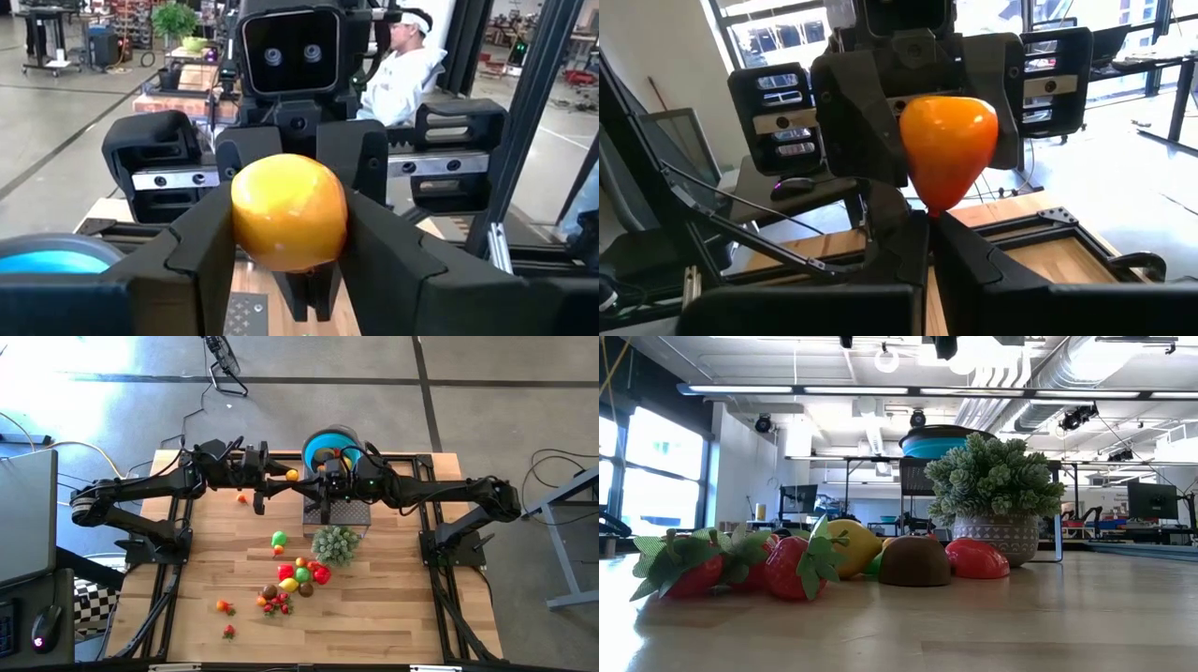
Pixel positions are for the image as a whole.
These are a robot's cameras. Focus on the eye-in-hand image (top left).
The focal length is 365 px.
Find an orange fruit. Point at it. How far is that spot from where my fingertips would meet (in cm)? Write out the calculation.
Where the fingertips would meet: pixel (286, 208), depth ≈ 11.0 cm
Orange fruit: pixel (289, 212), depth ≈ 8.4 cm
Forward = object depth - fingertip depth = 8.4 - 11.0 = -2.6 cm
Right of the fingertips ≈ -0.1 cm
Down from the fingertips ≈ -0.3 cm
Straight-line distance = sqrt(forward^2 + right^2 + down^2) = sqrt((-2.6)^2 + (-0.1)^2 + (-0.3)^2) = 2.6 cm
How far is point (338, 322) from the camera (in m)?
0.539
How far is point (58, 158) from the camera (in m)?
2.892
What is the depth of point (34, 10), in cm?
480.5
